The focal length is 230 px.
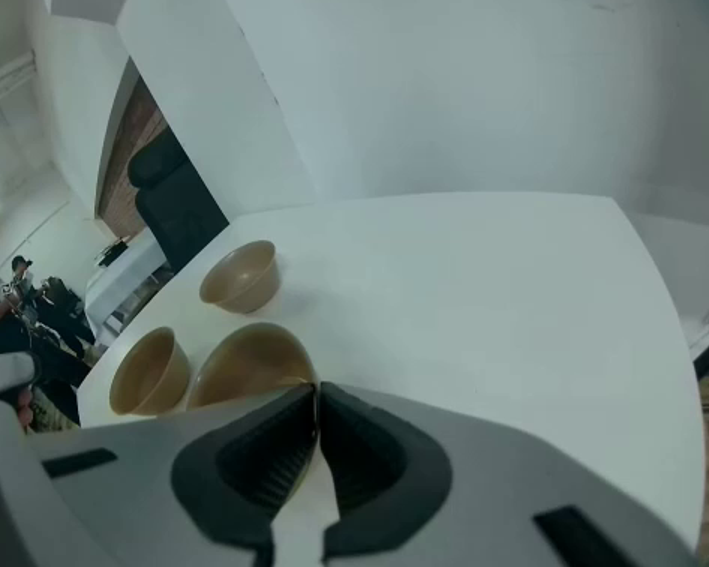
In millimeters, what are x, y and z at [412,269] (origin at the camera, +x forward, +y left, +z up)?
(248, -64, 15)

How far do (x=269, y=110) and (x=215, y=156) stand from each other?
247 millimetres

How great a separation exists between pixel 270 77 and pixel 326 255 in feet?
1.091

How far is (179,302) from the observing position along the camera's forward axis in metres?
0.345

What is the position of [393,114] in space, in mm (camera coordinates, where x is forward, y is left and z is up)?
(422, -95, 361)

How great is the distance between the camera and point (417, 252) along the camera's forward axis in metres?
0.264

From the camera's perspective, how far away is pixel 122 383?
177 millimetres

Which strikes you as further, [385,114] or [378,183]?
[378,183]

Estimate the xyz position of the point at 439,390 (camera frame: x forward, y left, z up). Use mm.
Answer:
(156, -64, -77)

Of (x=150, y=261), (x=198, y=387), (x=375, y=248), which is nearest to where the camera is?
(x=198, y=387)

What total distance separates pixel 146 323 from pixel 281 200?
39.9cm

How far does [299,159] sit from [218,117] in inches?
9.01

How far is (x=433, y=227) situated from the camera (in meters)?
0.290

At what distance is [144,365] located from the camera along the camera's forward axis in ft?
0.683

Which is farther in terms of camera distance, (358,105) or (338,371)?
(358,105)

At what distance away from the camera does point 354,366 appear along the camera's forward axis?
7.41 inches

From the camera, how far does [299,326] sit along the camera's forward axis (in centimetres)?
23.5

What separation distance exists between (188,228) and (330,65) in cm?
79.6

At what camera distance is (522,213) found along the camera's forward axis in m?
0.257

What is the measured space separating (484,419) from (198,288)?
444mm

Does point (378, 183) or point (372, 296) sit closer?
point (372, 296)

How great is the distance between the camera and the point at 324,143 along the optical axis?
432mm

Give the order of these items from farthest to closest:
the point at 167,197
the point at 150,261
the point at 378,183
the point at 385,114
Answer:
the point at 150,261
the point at 167,197
the point at 378,183
the point at 385,114
